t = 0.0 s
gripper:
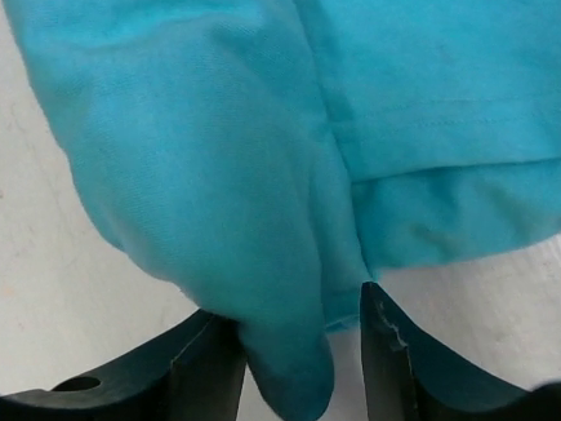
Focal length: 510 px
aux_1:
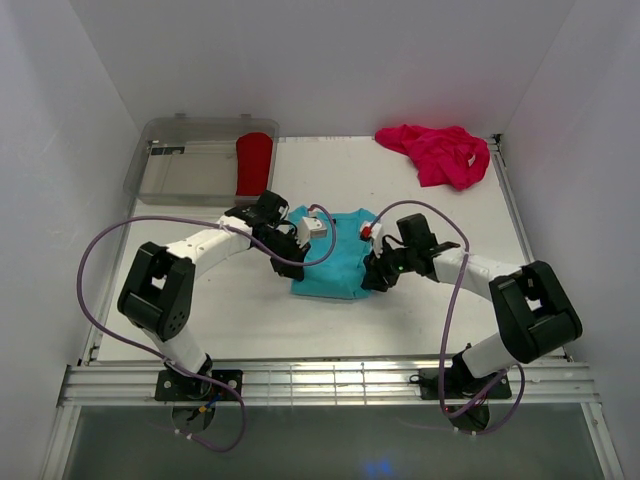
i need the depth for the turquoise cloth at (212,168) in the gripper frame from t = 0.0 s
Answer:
It's roughly 106 millimetres from the lens.
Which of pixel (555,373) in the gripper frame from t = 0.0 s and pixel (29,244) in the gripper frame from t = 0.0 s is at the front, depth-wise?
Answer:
Should be pixel (555,373) in the gripper frame from t = 0.0 s.
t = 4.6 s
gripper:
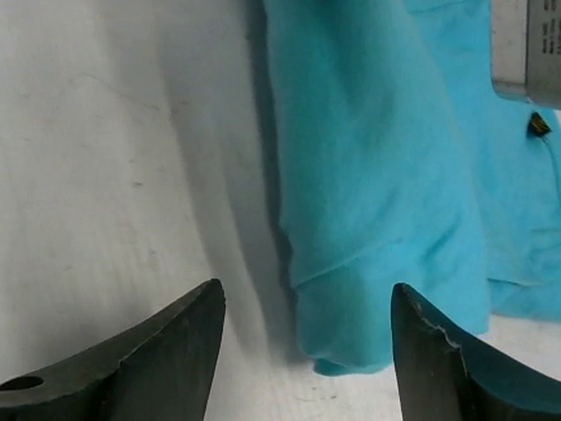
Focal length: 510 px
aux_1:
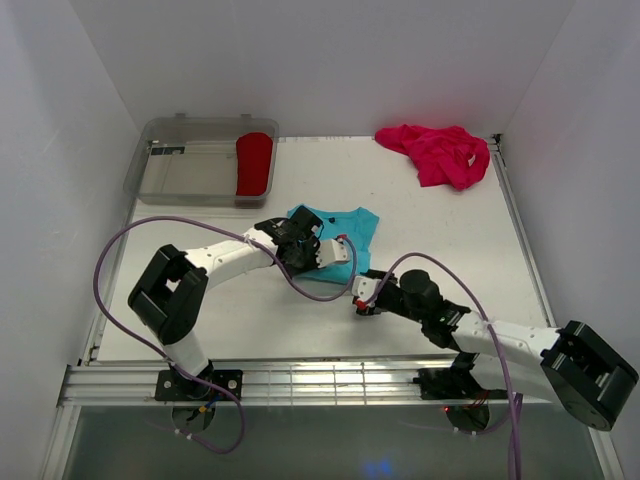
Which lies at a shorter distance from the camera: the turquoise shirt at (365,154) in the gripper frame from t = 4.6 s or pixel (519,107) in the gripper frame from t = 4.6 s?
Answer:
That would be the turquoise shirt at (365,154) in the gripper frame from t = 4.6 s.
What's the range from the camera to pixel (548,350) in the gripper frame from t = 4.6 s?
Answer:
I'd say 284 millimetres.
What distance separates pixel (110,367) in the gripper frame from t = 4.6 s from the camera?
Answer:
It's about 85 millimetres away.
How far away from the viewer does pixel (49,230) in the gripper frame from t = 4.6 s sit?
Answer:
184 millimetres from the camera.
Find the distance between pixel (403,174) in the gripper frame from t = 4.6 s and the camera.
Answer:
187 millimetres from the camera.
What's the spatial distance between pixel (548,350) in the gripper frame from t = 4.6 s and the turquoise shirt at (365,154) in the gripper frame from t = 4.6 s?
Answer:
195 millimetres or so.
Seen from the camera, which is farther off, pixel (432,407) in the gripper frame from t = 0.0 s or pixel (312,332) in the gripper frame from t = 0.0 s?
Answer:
It would be pixel (312,332) in the gripper frame from t = 0.0 s.
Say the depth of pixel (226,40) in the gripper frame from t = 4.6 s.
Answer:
Maybe 235 millimetres.
